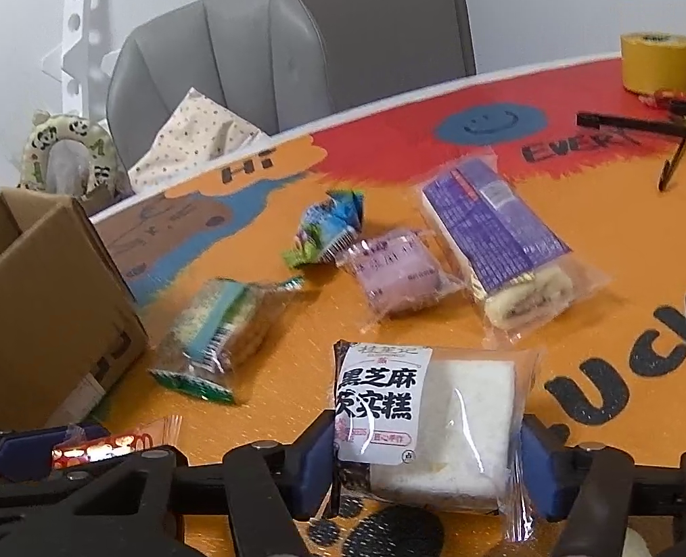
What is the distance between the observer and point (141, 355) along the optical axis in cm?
28.0

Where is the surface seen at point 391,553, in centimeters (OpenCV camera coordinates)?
(1.3, 9.3, 15.4)

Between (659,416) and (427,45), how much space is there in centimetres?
195.0

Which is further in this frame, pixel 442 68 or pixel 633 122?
pixel 442 68

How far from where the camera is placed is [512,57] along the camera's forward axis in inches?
59.82

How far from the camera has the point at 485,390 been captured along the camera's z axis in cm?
13.2

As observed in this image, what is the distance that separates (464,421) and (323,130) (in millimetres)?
403

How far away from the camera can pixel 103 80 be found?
1614 mm

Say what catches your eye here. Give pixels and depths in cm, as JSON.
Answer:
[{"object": "sesame cake pack", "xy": [425, 424], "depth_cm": 13.0}]

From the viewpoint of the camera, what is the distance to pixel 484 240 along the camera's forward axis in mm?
232

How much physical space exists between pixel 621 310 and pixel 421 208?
0.135m

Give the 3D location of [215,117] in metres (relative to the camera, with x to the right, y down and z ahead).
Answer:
(-0.260, -0.316, 0.951)

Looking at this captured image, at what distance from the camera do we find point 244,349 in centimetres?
24.3

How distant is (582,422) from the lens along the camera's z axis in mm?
169

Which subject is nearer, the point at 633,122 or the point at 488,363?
the point at 488,363

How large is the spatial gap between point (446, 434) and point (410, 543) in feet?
0.184

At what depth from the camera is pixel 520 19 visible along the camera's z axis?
4.492 feet
